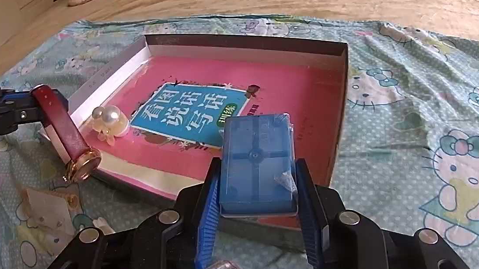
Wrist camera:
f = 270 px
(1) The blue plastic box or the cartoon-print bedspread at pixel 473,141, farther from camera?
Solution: the cartoon-print bedspread
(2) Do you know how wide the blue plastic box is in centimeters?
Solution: 2.9 centimeters
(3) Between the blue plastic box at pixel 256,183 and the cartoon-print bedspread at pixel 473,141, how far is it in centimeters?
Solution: 22.4 centimeters
